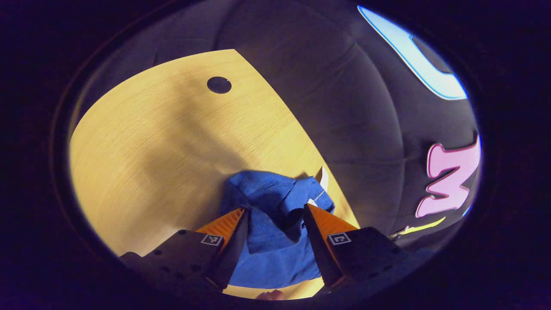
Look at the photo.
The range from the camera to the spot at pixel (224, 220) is 10.5 centimetres.
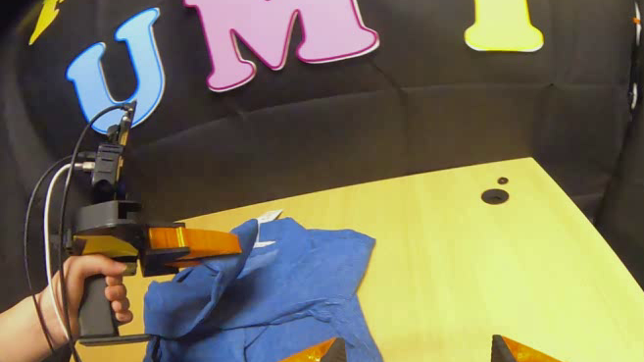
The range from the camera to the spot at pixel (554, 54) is 45.6 centimetres.
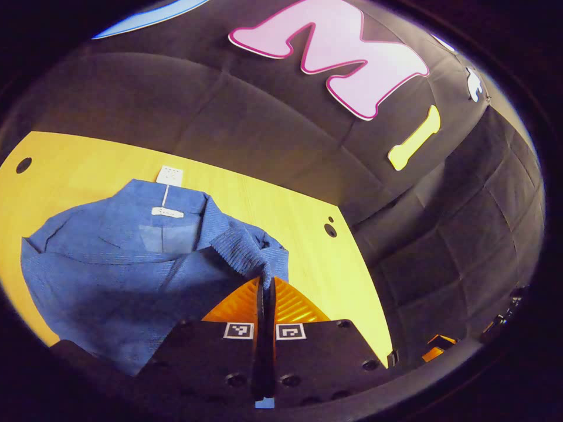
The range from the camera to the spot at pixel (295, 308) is 9.2 centimetres.
